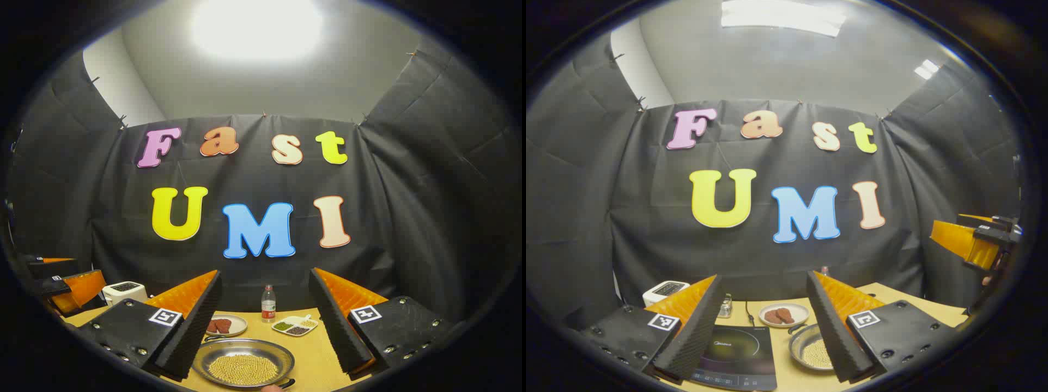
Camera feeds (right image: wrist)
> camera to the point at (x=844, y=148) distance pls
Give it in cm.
113.5 centimeters.
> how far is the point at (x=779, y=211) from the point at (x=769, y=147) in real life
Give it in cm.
44.1 centimeters.
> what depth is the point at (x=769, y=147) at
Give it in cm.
101.3 centimeters.
